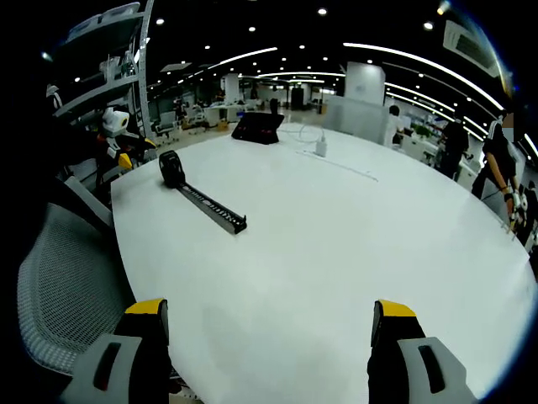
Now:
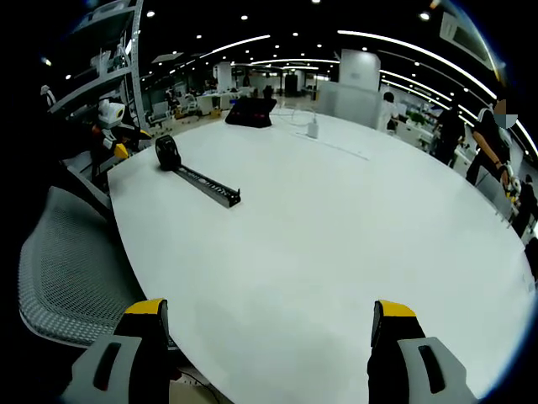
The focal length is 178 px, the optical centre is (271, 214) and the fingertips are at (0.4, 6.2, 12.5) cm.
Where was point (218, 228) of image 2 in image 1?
[221, 253]
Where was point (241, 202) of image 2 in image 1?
[247, 229]
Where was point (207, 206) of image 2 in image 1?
[211, 230]
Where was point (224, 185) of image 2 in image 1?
[229, 209]
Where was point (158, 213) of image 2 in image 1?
[160, 234]
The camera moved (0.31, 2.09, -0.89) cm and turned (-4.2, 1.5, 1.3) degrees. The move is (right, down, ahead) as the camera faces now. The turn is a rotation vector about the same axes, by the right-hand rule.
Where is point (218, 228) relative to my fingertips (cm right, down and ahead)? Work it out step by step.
In image 1: (221, 253)
Lens distortion: too large to triangulate
Estimated depth ≈ 24.5 cm
Right of the camera ≈ -7.6 cm
Down from the camera ≈ 1.9 cm
Offset = (right, down, depth) - fingertips = (-7.6, 1.9, 24.5) - (0.4, 6.2, 12.5) = (-8.0, -4.3, 12.0) cm
Between the fingers? no
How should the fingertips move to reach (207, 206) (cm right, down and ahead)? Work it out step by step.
In image 1: (211, 230)
Lens distortion: too large to triangulate
Estimated depth ≈ 28.1 cm
Right of the camera ≈ -10.6 cm
Down from the camera ≈ -1.3 cm
Offset = (right, down, depth) - fingertips = (-10.6, -1.3, 28.1) - (0.4, 6.2, 12.5) = (-11.0, -7.5, 15.6) cm
Between the fingers? no
